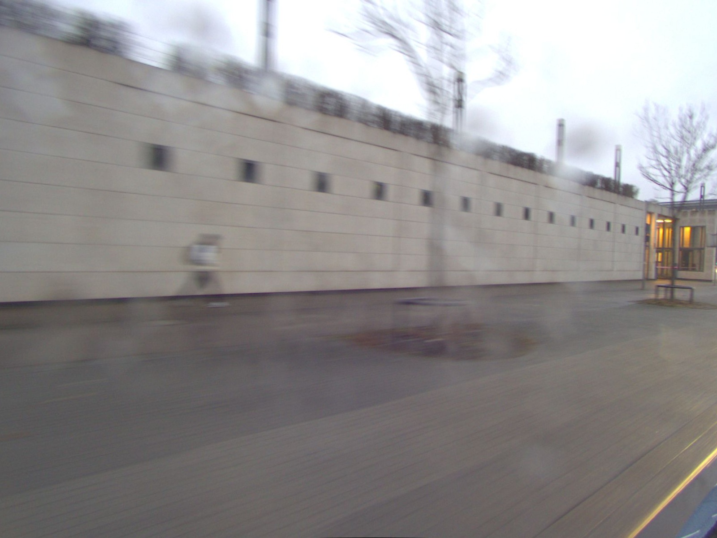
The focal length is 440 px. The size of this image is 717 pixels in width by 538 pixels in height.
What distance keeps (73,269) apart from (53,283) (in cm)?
46

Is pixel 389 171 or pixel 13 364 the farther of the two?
pixel 389 171

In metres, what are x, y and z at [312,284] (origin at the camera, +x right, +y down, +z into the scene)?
(-1.44, 0.45, 13.88)

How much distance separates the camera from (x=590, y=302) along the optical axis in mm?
13850

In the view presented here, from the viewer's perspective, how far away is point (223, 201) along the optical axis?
39.6ft

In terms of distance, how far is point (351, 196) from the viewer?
1472 centimetres

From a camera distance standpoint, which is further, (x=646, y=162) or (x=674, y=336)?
(x=646, y=162)

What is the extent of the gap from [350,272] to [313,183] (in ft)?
10.1

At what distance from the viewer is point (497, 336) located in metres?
7.75

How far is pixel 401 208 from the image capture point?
16.1 m

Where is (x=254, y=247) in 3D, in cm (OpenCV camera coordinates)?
(-294, -58, 1268)

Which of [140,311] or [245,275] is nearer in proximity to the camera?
[140,311]

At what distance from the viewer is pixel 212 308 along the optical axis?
10.2 metres

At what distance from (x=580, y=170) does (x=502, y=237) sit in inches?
376

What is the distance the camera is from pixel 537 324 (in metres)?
9.49

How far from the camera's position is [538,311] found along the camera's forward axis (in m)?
11.3

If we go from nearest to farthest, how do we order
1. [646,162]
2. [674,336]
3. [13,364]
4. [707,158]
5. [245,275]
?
[674,336] → [13,364] → [245,275] → [707,158] → [646,162]

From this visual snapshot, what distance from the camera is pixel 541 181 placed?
21962 millimetres

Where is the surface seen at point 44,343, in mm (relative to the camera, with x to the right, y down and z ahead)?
(-6685, 1525, 9725)

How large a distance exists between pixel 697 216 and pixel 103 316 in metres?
42.2

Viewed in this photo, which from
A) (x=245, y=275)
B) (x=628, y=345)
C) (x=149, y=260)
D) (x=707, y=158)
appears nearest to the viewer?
(x=628, y=345)

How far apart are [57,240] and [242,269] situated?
14.0ft

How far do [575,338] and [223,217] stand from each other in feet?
29.5
